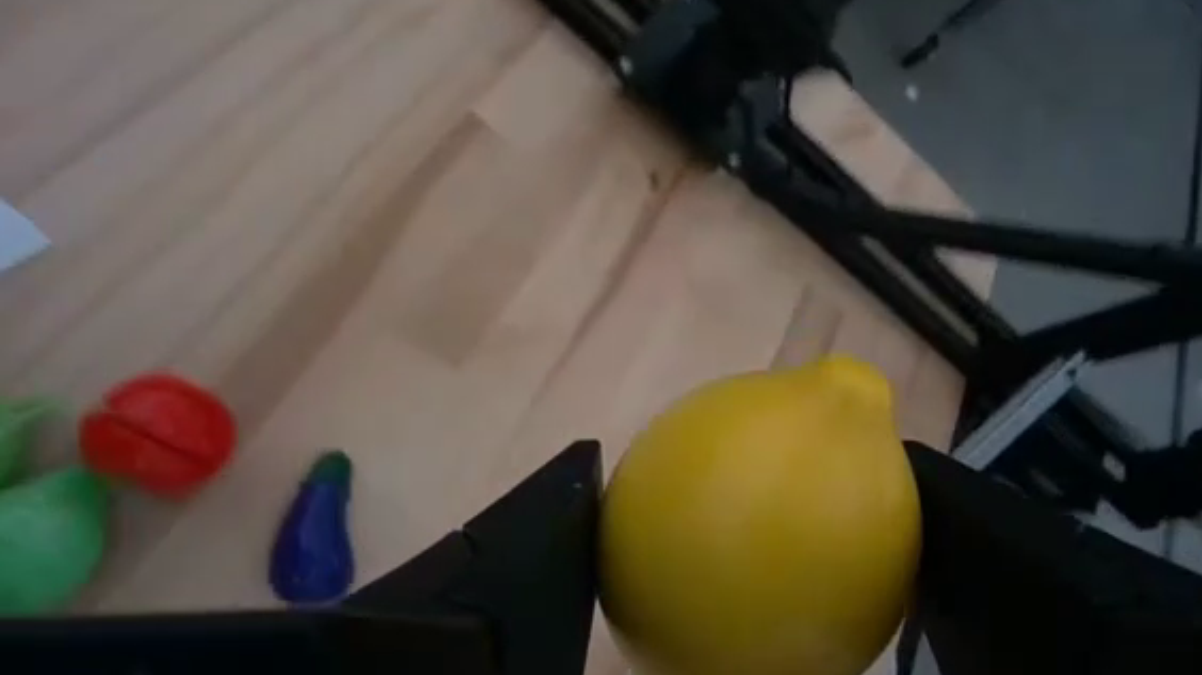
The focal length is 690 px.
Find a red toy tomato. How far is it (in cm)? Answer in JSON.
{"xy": [160, 433], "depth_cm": 28.4}
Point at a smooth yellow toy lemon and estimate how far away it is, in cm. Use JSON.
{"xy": [761, 544], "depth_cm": 8.2}
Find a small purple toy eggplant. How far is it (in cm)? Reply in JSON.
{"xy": [312, 561], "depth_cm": 31.9}
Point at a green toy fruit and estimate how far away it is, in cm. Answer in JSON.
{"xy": [47, 539], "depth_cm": 26.4}
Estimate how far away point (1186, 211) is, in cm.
301.7
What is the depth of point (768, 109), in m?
0.556
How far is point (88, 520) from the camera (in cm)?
27.8
